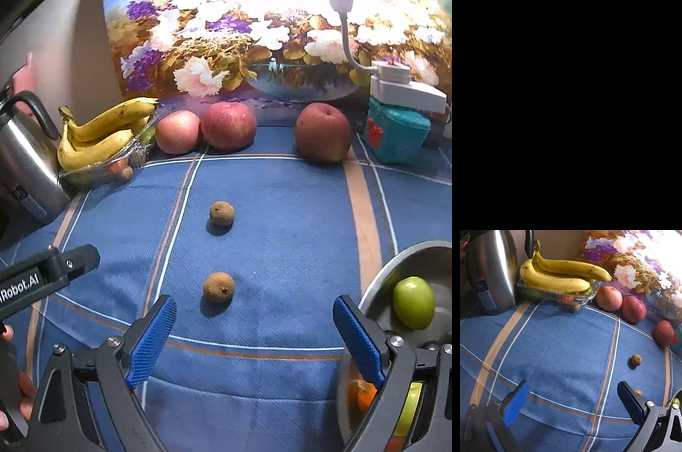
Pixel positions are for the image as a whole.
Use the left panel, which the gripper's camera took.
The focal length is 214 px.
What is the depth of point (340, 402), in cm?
10.6
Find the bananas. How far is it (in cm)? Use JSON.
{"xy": [98, 139], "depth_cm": 26.0}
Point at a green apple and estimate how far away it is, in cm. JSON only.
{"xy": [413, 302], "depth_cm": 13.4}
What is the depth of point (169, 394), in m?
0.141
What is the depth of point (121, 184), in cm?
27.8
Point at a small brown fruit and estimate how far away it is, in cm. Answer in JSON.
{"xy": [218, 287], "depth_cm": 17.0}
